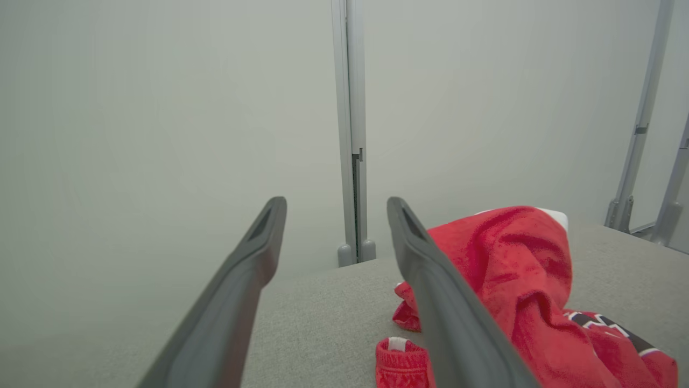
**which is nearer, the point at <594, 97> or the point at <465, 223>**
the point at <465, 223>

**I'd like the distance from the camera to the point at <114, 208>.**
0.528 meters

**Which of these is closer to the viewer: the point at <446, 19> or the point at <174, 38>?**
the point at <174, 38>

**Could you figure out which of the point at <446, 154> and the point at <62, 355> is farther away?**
the point at <446, 154>

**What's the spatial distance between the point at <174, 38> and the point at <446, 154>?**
0.670 meters

